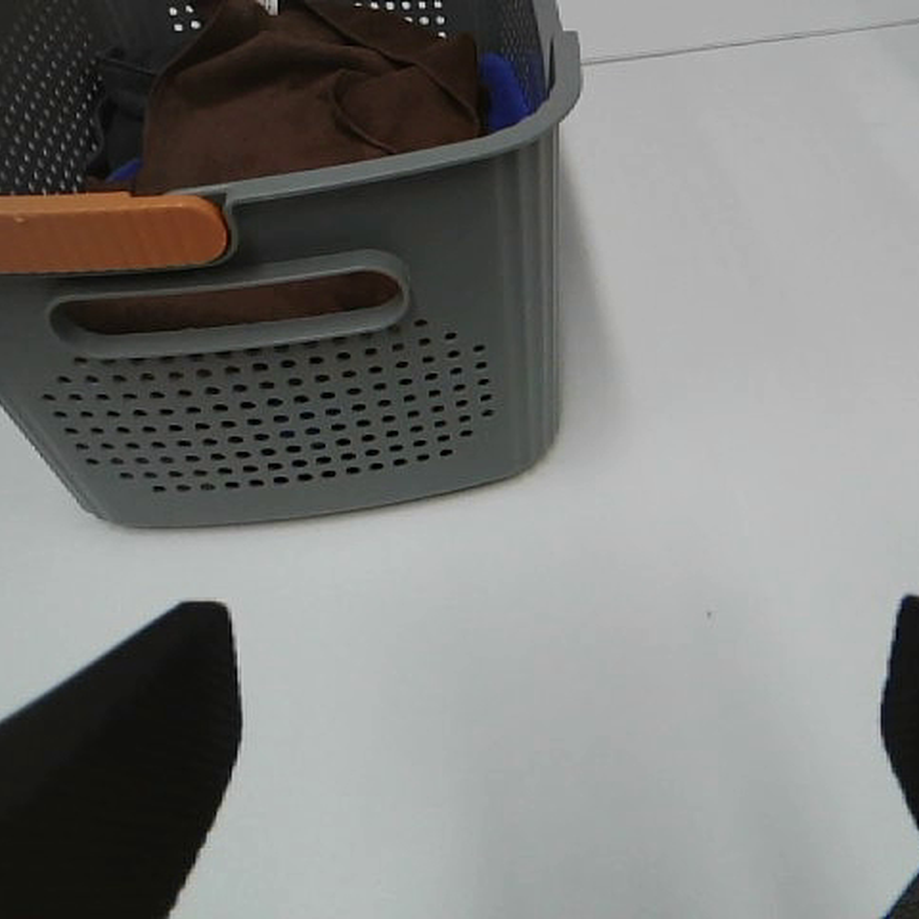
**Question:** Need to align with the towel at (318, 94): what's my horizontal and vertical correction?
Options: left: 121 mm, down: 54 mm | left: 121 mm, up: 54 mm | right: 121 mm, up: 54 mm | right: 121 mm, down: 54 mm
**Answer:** left: 121 mm, up: 54 mm

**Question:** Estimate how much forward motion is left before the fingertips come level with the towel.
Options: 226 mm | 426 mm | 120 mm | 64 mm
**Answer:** 426 mm

